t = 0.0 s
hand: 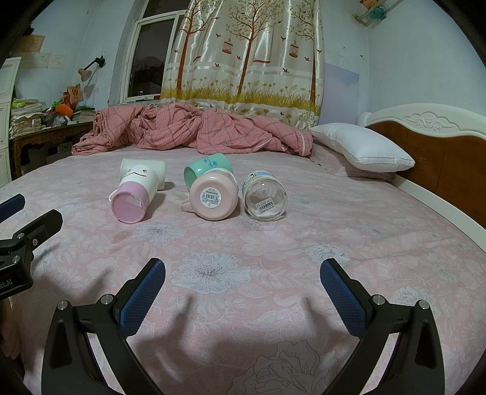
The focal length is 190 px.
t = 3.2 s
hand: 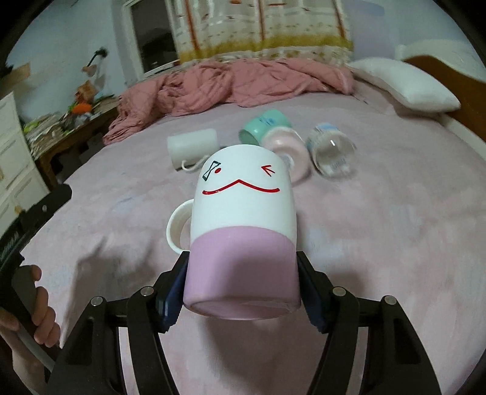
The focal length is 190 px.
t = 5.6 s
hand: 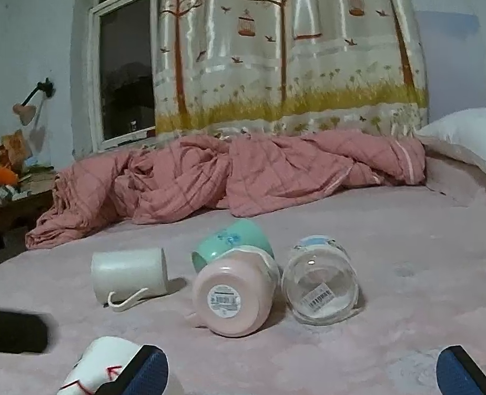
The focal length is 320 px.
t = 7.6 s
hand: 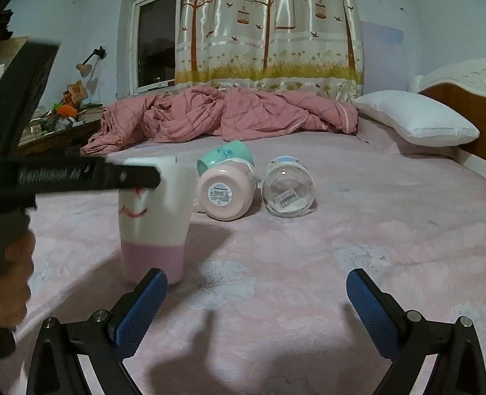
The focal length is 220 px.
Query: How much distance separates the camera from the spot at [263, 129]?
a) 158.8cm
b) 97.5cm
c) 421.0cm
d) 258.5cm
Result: b
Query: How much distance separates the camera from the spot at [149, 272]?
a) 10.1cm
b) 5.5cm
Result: a
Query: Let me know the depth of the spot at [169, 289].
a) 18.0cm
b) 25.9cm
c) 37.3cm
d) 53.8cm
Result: a
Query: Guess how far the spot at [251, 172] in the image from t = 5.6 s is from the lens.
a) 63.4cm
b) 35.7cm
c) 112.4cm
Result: c
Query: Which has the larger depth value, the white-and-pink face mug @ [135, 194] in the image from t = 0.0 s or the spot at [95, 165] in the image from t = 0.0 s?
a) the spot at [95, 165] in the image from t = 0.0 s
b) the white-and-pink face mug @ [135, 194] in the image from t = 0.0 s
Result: a
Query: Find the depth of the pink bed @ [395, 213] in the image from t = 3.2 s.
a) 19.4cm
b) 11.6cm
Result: a
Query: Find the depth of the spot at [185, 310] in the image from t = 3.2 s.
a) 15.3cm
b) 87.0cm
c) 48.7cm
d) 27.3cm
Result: a
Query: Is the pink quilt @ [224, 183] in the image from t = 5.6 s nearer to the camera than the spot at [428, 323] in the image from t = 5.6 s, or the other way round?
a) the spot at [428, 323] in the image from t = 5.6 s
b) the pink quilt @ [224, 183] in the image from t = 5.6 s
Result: a
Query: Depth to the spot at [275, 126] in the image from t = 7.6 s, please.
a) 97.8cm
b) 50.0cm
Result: a
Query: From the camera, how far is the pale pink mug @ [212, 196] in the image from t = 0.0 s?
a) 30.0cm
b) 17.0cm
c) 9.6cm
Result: a
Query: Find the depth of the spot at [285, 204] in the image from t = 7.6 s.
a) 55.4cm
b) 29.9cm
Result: b
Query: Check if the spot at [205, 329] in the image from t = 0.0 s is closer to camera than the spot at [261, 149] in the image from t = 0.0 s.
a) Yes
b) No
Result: a
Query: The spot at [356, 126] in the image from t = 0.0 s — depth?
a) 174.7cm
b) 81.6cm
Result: b
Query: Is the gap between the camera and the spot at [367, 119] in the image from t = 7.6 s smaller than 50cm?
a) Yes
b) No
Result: b
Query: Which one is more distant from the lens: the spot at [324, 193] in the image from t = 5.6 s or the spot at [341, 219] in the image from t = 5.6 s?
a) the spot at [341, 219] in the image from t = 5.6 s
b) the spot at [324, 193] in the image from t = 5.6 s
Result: b
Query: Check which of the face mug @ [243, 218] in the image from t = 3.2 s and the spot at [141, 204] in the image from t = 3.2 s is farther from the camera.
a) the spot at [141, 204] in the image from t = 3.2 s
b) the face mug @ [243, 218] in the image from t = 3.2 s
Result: a
